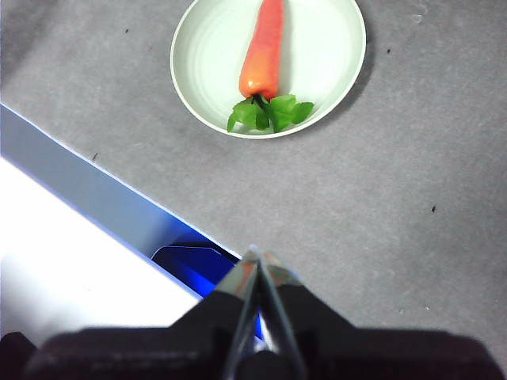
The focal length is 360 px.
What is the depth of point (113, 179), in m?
0.385
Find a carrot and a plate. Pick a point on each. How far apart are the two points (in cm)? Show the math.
Carrot: pixel (259, 71), depth ≈ 33.9 cm
Plate: pixel (325, 32), depth ≈ 37.6 cm
Offset across the image ≈ 8.7 cm
Depth offset = 37.6 - 33.9 = 3.7 cm
Straight-line distance = √(offset across the image² + depth offset²) = √(8.7² + 3.7²) = 9.5 cm
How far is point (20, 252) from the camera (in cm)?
40.8
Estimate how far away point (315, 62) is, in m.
0.371
